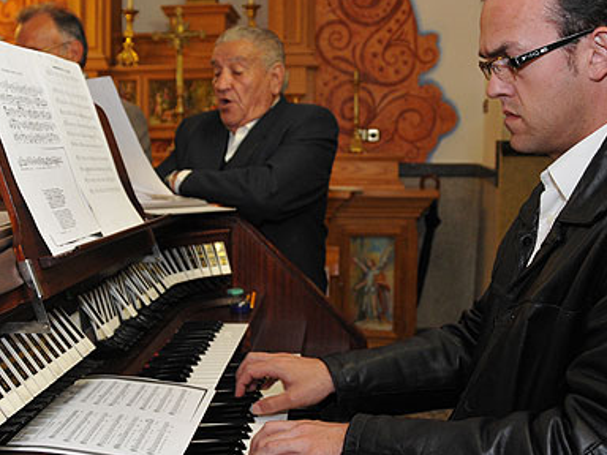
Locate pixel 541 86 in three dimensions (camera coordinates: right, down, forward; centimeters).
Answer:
(44, -26, 153)

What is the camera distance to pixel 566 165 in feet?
5.09

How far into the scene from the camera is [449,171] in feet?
21.3

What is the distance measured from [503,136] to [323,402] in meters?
3.51

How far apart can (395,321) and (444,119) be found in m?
1.74

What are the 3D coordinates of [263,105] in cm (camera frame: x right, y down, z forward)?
(-17, -52, 341)

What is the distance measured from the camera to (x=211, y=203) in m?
2.88

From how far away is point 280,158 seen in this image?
3.07 m

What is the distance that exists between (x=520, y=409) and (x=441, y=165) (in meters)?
5.16

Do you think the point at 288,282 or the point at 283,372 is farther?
the point at 288,282

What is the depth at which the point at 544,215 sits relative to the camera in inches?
64.2

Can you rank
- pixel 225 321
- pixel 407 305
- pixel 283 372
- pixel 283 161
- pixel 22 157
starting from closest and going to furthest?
pixel 22 157, pixel 283 372, pixel 225 321, pixel 283 161, pixel 407 305

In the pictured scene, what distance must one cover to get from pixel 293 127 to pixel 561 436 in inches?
87.7

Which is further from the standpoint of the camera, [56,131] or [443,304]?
[443,304]

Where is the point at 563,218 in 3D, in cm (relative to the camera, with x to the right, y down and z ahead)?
(44, -2, 144)

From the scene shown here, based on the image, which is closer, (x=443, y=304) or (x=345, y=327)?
(x=345, y=327)

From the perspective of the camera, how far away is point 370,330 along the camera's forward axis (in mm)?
5755

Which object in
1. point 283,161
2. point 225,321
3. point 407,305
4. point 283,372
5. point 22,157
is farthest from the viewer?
point 407,305

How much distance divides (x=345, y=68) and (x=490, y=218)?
179cm

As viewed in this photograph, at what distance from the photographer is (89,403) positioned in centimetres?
144

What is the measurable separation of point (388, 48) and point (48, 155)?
5.33 meters

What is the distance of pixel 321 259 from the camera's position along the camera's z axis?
3311 mm

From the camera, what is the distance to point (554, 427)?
1.21 meters
